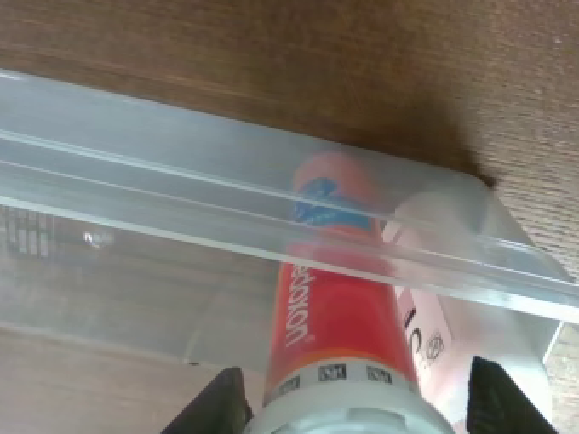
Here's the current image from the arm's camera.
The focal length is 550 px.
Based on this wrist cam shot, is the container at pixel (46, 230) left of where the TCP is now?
yep
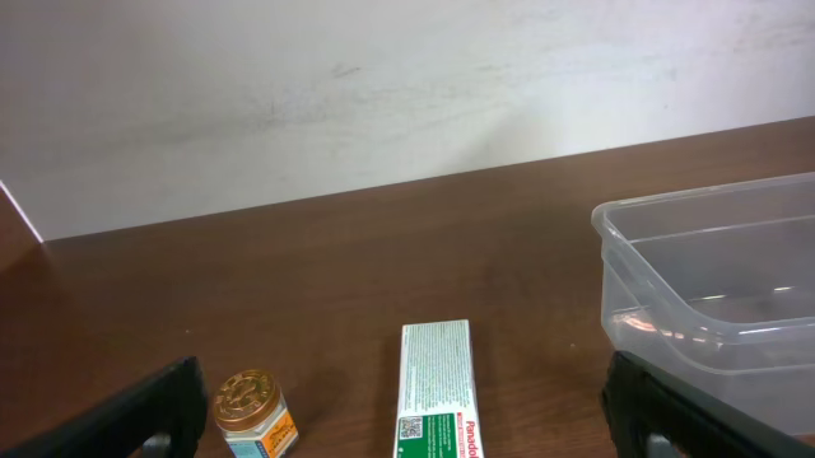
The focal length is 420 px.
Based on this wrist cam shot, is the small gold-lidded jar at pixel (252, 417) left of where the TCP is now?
yep
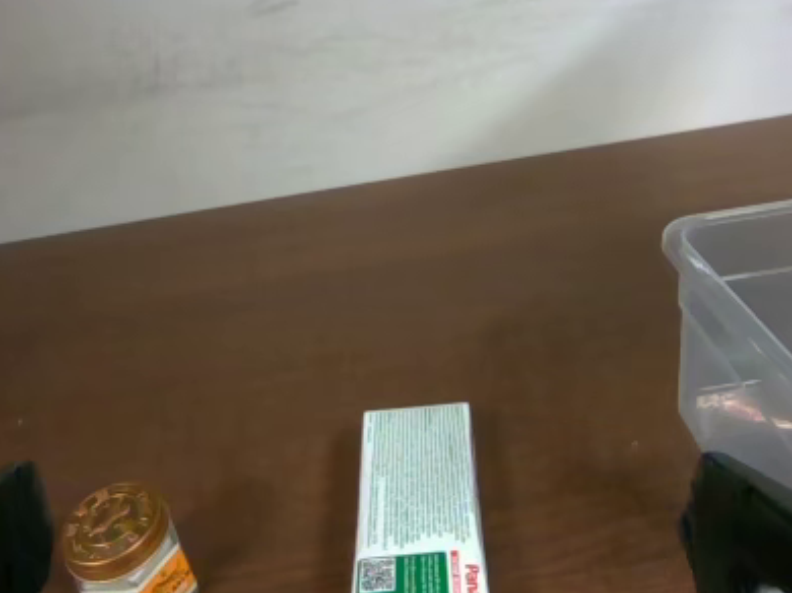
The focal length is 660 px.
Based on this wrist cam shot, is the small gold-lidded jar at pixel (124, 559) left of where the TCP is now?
yep
